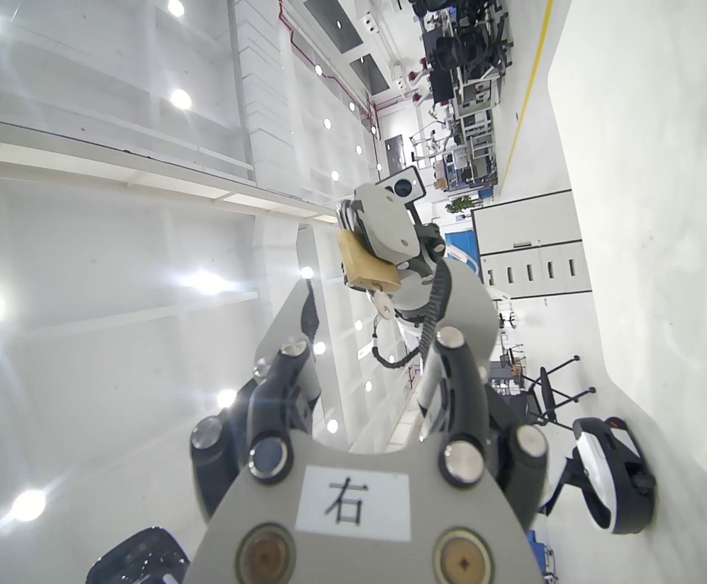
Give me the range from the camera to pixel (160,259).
2.68 meters

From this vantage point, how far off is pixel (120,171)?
2.16 meters

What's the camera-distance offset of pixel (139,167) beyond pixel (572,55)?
1.86 meters

